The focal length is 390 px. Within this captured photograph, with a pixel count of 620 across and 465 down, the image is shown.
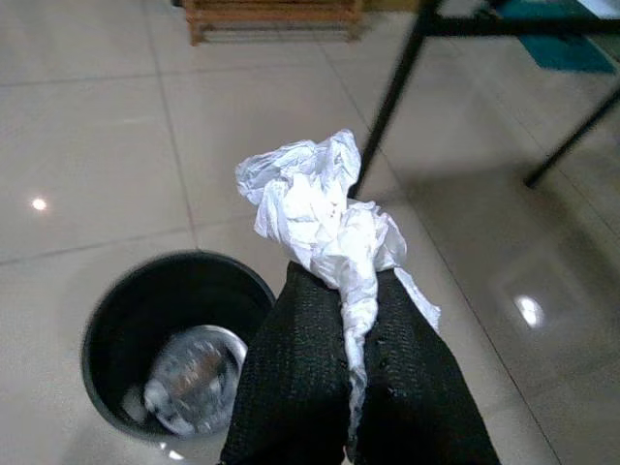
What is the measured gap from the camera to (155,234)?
2.767ft

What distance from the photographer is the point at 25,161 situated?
2.926 ft

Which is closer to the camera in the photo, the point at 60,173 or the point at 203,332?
the point at 203,332

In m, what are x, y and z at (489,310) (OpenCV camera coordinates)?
(0.390, 0.178, 0.849)

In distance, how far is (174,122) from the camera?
1006mm

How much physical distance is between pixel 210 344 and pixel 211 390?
0.079m

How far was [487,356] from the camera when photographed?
0.801 meters

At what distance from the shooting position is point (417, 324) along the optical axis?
0.209 ft

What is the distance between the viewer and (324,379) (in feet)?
0.187

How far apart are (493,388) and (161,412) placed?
617 mm

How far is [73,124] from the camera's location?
3.145 feet

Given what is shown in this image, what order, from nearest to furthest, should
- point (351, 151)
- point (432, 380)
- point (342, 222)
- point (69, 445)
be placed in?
point (432, 380)
point (342, 222)
point (351, 151)
point (69, 445)

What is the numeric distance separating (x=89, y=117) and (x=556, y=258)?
1.190 m

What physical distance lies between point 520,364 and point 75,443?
0.826 m

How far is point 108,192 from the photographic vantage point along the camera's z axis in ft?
2.884

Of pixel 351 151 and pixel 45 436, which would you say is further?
pixel 45 436

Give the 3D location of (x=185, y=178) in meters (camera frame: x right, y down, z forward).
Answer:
(-0.291, -0.116, 0.922)

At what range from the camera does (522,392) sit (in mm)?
773

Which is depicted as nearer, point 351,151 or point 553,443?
point 351,151

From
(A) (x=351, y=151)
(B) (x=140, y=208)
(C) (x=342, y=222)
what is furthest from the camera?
(B) (x=140, y=208)

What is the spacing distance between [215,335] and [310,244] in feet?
2.260

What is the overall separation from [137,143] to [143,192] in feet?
0.482

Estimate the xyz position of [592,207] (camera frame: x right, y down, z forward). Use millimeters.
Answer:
(749, -55, 1037)
